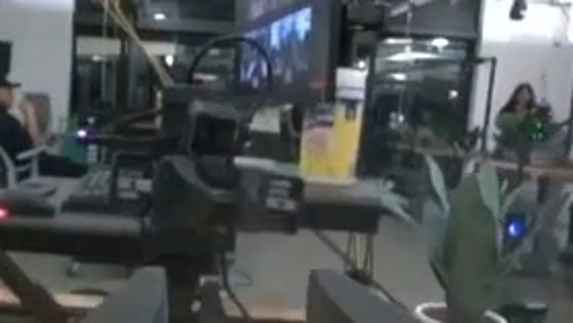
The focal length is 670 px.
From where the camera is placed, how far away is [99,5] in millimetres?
5132

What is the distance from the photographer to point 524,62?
5.273 m

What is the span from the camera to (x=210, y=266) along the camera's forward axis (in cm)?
76.7

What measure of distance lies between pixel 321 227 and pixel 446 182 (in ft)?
1.381

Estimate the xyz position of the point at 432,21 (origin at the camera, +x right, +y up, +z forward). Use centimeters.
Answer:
(107.1, 105.4, 531.0)

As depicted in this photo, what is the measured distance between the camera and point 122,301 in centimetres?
8.6

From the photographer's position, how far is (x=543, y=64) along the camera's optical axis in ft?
17.261

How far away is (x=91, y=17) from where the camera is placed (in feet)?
16.792

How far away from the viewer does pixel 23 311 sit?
749 millimetres

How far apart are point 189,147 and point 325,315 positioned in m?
0.538

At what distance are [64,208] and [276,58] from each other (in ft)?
1.635

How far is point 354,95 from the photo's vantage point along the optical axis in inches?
48.45

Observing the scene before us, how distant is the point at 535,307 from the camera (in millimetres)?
2961

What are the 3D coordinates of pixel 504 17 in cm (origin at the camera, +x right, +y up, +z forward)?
(157.4, 105.9, 526.4)

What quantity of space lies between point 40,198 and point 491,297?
0.805 meters

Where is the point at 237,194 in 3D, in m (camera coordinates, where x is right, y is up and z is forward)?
(-0.047, -0.030, 0.609)

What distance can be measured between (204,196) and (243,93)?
0.949 meters

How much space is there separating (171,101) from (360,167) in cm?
65.8
